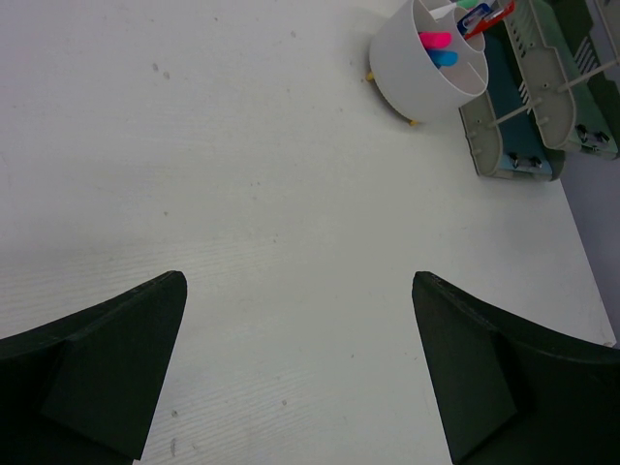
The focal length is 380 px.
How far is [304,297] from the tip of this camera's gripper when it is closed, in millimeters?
217

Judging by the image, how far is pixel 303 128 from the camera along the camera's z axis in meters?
0.42

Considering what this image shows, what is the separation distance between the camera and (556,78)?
0.52m

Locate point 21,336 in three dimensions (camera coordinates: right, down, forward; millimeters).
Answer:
(-64, 22, 82)

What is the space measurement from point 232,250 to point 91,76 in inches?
7.15

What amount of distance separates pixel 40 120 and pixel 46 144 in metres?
0.02

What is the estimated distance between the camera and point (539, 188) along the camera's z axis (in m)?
0.72

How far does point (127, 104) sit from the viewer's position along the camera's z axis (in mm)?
314

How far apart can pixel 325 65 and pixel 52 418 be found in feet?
1.53

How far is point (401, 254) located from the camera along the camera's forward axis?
0.45m

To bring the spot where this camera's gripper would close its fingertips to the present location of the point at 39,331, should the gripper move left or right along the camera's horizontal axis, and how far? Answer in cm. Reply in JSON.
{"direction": "left", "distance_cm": 5.8}

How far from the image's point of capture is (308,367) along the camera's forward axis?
346mm

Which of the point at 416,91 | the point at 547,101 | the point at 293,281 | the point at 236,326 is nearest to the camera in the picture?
the point at 236,326

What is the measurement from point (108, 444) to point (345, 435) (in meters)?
0.30

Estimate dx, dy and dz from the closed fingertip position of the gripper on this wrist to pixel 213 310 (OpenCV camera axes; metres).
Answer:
(-0.076, 0.043, 0.161)

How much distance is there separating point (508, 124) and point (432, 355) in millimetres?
652

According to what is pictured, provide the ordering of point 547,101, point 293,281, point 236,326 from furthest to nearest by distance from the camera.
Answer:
point 547,101 → point 293,281 → point 236,326

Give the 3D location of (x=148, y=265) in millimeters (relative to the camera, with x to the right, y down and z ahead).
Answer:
(-127, 22, 291)

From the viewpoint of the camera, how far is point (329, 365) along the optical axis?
359mm

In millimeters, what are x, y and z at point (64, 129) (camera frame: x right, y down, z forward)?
(-187, -82, 282)

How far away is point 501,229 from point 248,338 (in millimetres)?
464

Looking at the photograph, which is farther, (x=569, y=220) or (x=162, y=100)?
(x=569, y=220)

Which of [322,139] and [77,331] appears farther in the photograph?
[322,139]

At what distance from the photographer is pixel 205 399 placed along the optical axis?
289 millimetres

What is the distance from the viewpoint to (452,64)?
0.43 meters

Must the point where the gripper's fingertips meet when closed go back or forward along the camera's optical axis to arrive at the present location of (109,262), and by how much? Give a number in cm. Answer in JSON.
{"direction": "forward", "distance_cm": 12.7}

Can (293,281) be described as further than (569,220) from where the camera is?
No
